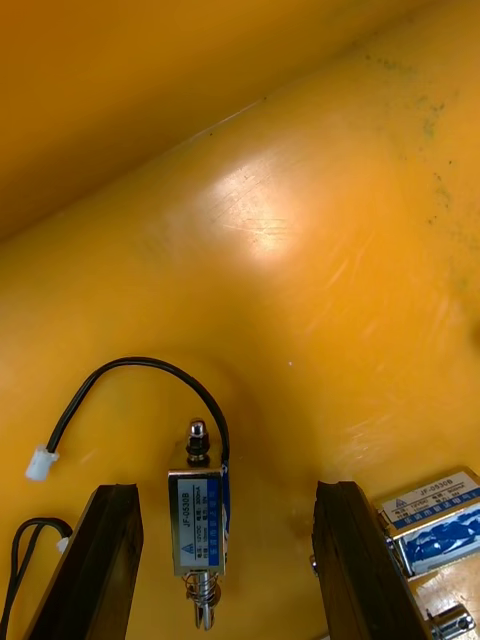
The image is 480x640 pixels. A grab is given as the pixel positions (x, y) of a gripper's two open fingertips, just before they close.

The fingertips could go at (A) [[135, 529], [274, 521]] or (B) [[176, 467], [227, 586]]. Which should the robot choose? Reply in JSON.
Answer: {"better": "A", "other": "too_narrow"}

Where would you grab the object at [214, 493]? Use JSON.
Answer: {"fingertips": [[132, 501], [276, 479]]}

